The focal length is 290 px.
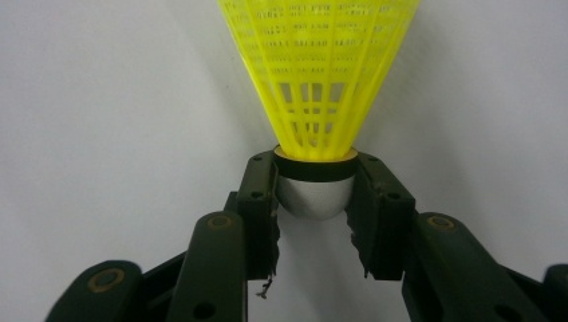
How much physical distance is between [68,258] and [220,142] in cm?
7.8

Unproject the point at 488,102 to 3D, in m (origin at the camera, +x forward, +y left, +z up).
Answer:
(0.109, -0.077, 0.022)

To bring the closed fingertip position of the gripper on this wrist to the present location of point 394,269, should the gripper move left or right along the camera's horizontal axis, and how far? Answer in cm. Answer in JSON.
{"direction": "right", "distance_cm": 1.8}

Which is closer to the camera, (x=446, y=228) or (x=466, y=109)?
(x=446, y=228)

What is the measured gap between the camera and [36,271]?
117 mm

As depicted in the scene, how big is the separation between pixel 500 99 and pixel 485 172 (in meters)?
0.028

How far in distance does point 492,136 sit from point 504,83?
20mm

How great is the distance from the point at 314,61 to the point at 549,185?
0.365 ft

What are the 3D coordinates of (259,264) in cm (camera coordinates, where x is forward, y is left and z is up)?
(7.1, 0.6, -2.5)

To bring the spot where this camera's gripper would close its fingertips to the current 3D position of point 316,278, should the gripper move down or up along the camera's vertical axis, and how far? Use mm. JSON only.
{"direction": "down", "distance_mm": 38}

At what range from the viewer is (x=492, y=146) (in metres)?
0.110

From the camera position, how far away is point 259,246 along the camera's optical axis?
0.227 feet

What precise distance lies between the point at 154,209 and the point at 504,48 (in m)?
0.146

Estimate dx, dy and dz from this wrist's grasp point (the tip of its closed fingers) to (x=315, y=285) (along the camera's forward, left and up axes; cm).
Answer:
(0.3, -0.4, -4.1)

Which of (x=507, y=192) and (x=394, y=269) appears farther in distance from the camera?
(x=507, y=192)

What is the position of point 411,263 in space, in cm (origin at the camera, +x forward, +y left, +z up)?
(6.6, -3.0, -2.3)

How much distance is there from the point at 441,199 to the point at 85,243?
14.2 centimetres

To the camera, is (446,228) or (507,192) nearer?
(446,228)

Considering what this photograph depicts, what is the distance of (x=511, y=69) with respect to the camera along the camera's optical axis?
0.108 m

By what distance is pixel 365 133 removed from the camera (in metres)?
0.110

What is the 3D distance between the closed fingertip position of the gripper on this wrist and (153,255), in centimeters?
6.7

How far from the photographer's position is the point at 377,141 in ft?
0.362

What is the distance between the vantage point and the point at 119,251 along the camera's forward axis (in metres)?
0.115

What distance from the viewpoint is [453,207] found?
112 mm

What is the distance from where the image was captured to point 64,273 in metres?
0.117
